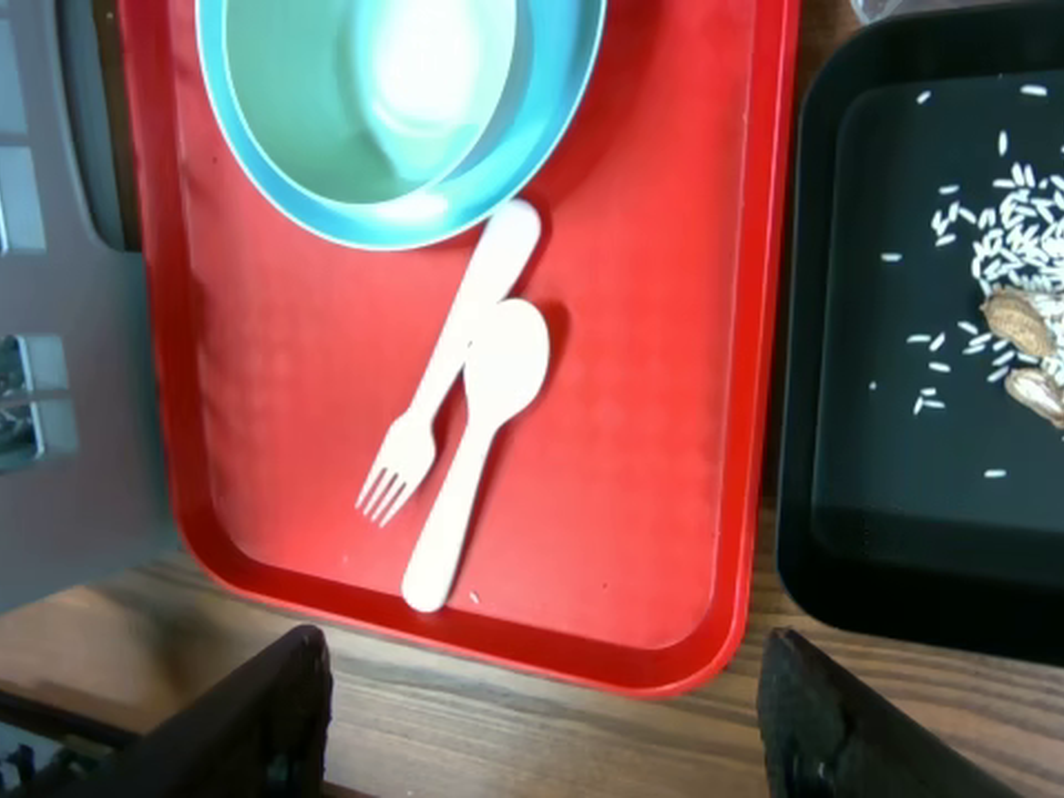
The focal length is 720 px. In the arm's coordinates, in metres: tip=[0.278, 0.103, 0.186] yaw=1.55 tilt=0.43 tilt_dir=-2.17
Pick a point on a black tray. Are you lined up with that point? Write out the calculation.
Black tray: pixel (1040, 566)
Where the gripper would land: (726, 398)
Error right in the picture: about 0.108 m
Error up in the picture: about -0.051 m
Picture right, in the arm's axes = (cos(yaw), sin(yaw)) = (cos(1.55), sin(1.55)) = (0.021, 1.000)
Picture up, in the arm's axes = (-sin(yaw), cos(yaw)) = (-1.000, 0.021)
Move = error right * picture right + error up * picture up = 0.108 * (0.021, 1.000) + (-0.051) * (-1.000, 0.021) = (0.053, 0.107) m
Goal = tip + move = (0.278, 0.103) + (0.053, 0.107) = (0.331, 0.210) m
Length of the move = sqrt(0.053^2 + 0.107^2) = 0.119 m
Lined up (within 0.02 m)? 0.119 >= 0.02, so no
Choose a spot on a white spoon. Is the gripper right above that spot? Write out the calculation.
White spoon: pixel (508, 357)
Where the gripper would land: (726, 398)
Error right in the picture: about -0.087 m
Error up in the picture: about 0.010 m
Picture right, in the arm's axes = (cos(yaw), sin(yaw)) = (cos(1.55), sin(1.55)) = (0.021, 1.000)
Picture up, in the arm's axes = (-sin(yaw), cos(yaw)) = (-1.000, 0.021)
Move = error right * picture right + error up * picture up = -0.087 * (0.021, 1.000) + 0.010 * (-1.000, 0.021) = (-0.012, -0.087) m
Goal = tip + move = (0.278, 0.103) + (-0.012, -0.087) = (0.266, 0.016) m
Length of the move = sqrt((-0.012)^2 + (-0.087)^2) = 0.088 m
Lined up (within 0.02 m)? 0.088 >= 0.02, so no
